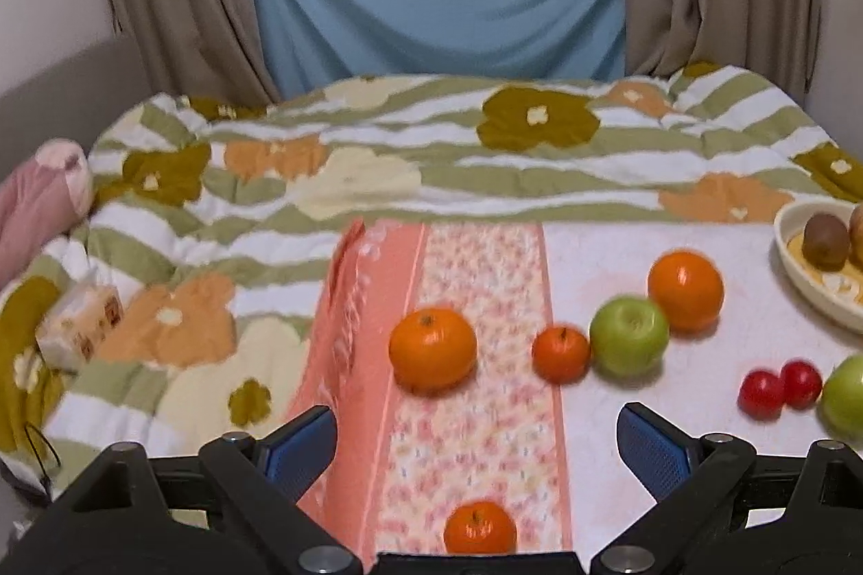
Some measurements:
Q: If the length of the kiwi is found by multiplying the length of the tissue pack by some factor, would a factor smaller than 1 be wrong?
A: no
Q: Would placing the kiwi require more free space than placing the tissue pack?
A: no
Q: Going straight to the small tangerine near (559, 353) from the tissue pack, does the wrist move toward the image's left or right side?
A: right
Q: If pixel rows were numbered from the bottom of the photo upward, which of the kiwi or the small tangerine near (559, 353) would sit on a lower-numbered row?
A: the small tangerine
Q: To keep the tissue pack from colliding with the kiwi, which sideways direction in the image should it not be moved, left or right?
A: right
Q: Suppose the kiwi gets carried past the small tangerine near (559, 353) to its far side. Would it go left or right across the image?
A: left
